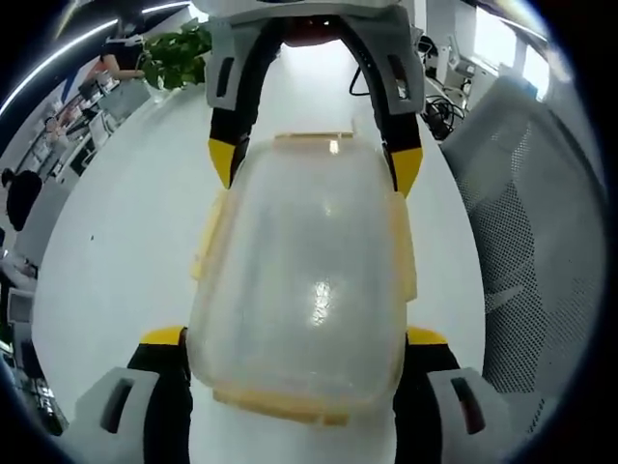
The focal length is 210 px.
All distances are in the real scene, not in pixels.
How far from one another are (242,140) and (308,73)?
1.493 ft

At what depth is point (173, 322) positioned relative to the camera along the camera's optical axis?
0.165m

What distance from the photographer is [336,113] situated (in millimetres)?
286

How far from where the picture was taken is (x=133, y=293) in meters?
0.187

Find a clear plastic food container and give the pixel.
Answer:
(304, 295)

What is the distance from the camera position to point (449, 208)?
0.587 feet

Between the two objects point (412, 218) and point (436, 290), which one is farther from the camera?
point (412, 218)

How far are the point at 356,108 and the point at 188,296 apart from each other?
0.360m

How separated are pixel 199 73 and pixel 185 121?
0.206m

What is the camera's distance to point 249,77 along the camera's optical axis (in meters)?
0.094

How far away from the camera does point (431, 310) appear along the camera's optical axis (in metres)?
0.139

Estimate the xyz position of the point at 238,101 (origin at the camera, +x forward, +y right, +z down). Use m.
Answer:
(0.103, -0.041, -0.082)

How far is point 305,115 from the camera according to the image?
29.3cm

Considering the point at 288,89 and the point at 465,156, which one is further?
the point at 288,89

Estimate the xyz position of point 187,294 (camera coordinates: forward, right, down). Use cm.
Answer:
(17.7, -11.8, 6.1)

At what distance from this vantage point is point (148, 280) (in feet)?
0.630

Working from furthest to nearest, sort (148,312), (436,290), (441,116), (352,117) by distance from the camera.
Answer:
(441,116)
(352,117)
(148,312)
(436,290)

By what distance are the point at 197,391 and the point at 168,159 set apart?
1.225ft

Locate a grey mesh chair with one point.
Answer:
[526,223]

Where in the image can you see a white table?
(116,261)
